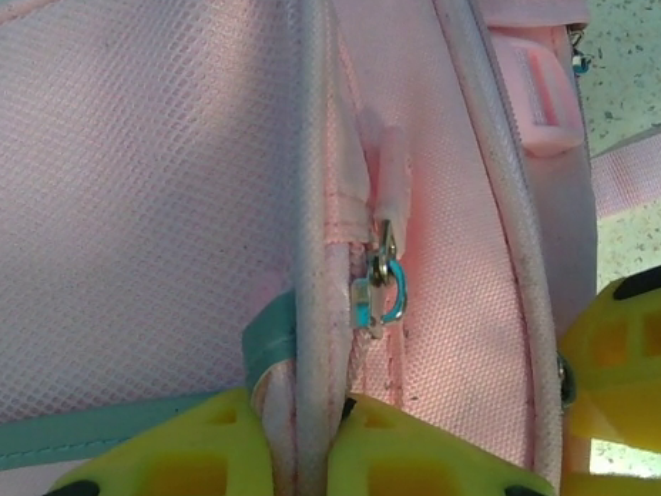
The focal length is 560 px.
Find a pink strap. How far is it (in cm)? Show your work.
Location: (644, 171)
Endpoints: (636, 141), (656, 198)
Size in the image = √((656 − 636)² + (198 − 141)²) = 60 px
Actual size ≈ 2.6 cm
Distance from the camera = focal length × actual size / size in the image = 560 × 2.6 / 60 = 24.3 cm
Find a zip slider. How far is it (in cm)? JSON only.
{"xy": [383, 285], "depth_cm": 10.0}
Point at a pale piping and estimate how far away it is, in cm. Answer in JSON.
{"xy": [312, 136], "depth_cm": 9.4}
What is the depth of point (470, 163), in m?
0.121
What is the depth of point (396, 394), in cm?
11.0
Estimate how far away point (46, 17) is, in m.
0.126
